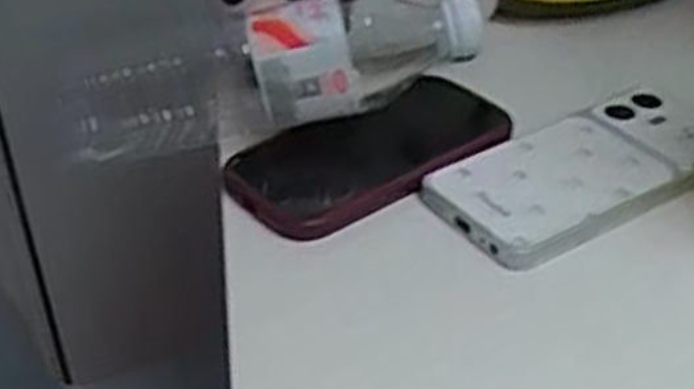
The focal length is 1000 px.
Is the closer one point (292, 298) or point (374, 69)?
point (292, 298)

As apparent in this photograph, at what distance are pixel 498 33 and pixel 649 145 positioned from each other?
0.147 meters

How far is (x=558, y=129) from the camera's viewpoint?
0.555m

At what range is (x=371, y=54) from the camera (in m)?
0.569

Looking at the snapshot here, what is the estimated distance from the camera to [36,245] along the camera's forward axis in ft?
2.373

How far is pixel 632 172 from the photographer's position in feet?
1.722

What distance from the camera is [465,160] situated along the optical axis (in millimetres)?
532

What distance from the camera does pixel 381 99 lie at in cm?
58.3

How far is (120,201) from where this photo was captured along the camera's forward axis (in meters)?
0.650

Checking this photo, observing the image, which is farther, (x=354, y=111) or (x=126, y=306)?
(x=126, y=306)

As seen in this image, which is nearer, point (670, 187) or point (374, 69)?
point (670, 187)

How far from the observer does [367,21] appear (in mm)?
550

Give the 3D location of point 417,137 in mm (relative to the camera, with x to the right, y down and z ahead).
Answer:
(43, -35, 618)

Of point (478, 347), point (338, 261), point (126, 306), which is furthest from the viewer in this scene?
point (126, 306)

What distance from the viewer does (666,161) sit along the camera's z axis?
535mm

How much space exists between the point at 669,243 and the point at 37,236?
436mm

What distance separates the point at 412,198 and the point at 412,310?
0.236 feet

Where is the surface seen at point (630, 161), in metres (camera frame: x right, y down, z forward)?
(0.149, -0.017, 0.533)

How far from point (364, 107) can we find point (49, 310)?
377 mm

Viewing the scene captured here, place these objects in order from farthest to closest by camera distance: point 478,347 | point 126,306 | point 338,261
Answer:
point 126,306, point 478,347, point 338,261

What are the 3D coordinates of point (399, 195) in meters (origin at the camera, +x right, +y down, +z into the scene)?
(0.027, 0.001, 0.516)

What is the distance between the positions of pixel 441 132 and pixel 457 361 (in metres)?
0.146

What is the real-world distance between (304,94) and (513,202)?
0.409 feet
